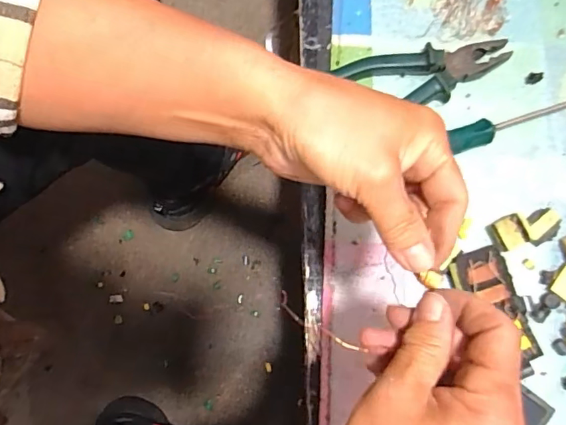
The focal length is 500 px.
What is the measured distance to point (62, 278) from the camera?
2.437ft

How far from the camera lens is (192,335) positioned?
731mm

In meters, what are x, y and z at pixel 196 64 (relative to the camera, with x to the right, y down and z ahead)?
(-0.042, -0.072, 0.249)

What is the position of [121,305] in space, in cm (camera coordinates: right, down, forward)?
(-23.7, 13.7, 74.1)

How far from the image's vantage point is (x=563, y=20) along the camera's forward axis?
0.498 metres

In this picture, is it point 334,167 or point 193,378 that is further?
point 193,378

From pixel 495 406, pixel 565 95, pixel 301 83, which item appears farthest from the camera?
pixel 565 95

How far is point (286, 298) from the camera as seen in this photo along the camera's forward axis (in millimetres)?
729

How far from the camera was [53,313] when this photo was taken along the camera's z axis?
0.733m

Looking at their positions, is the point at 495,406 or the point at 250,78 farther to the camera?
the point at 250,78

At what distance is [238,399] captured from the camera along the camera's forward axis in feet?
2.331

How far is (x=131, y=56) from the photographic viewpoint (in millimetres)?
251

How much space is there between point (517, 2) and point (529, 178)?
0.180m

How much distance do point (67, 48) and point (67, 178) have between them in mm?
555

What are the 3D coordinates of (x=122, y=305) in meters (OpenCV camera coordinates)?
(-0.235, 0.136, 0.741)

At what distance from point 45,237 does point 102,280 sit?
4.12 inches

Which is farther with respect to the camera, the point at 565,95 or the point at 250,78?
the point at 565,95

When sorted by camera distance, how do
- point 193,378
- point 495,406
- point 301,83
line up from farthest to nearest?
point 193,378, point 301,83, point 495,406

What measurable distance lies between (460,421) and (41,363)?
26.69 inches

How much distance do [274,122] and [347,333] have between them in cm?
26.0

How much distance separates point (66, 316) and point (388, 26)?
583 millimetres

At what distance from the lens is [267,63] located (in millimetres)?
240

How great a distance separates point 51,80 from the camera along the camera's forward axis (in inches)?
10.14
